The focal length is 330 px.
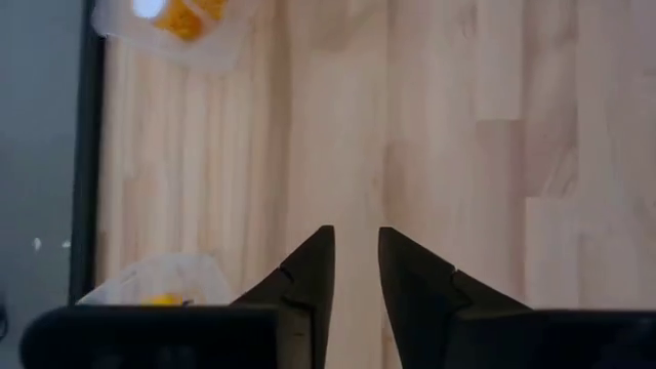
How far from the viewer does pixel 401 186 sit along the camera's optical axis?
36.1 centimetres

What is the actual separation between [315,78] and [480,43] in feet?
0.60

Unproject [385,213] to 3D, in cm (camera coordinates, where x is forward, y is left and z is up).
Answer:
(36.3, -6.1, -2.9)

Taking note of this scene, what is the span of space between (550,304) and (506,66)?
0.25m

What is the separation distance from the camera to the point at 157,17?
363 mm

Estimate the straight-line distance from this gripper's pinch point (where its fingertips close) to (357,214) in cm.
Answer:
26.1

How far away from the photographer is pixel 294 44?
39.4cm

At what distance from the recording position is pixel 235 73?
41.0 cm

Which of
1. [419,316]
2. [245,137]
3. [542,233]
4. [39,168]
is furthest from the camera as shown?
[39,168]

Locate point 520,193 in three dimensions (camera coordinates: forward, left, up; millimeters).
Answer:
(335, -193, -6)

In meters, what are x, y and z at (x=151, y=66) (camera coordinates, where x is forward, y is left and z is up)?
(0.438, 0.239, 0.162)

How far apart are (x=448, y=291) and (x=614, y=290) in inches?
14.25

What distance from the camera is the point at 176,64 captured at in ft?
1.41

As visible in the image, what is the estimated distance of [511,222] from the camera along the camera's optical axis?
336 mm

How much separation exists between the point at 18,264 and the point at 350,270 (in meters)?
0.48

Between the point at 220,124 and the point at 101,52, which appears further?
the point at 101,52

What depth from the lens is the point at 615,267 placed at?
1.034 ft

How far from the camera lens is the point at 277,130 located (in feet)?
1.29

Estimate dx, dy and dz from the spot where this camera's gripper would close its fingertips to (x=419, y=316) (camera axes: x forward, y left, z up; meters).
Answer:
(-0.038, -0.009, -0.009)

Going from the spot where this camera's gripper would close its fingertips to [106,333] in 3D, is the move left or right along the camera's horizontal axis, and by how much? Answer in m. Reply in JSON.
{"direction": "left", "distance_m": 0.034}

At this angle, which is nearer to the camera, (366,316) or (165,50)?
(366,316)

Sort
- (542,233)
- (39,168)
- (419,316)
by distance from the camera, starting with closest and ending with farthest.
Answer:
(419,316) < (542,233) < (39,168)

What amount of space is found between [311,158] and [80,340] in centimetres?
35.2

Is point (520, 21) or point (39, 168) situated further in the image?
point (39, 168)

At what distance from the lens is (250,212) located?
0.40 metres

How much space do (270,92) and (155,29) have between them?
0.18m

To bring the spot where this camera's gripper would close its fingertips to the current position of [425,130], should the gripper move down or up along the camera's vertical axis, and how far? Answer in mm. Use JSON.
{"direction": "up", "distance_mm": 80}
